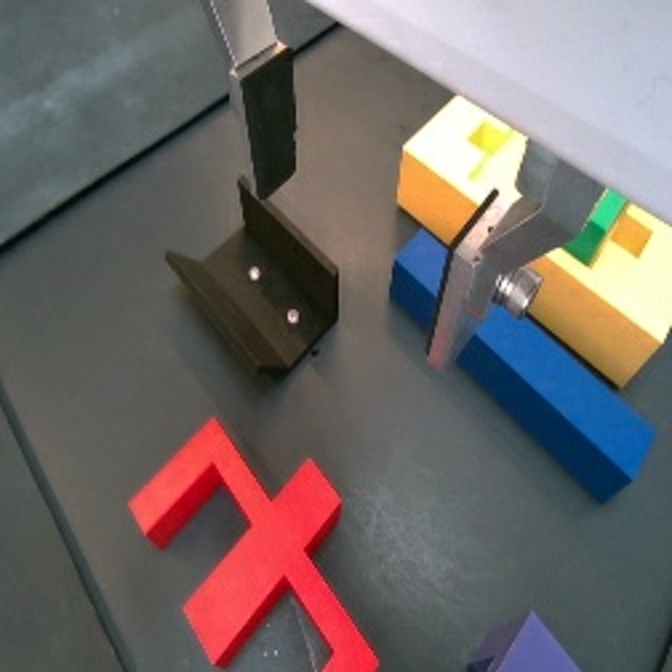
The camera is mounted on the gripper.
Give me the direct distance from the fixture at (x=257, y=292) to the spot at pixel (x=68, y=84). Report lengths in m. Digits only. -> 0.260
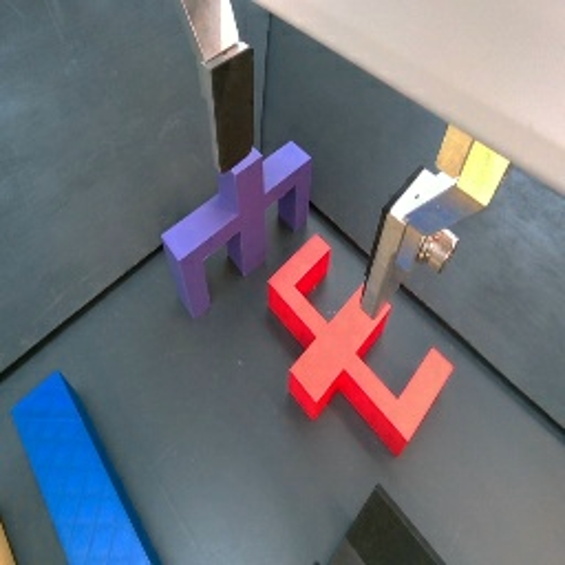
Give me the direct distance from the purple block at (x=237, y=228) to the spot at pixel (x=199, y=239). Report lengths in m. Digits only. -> 0.038
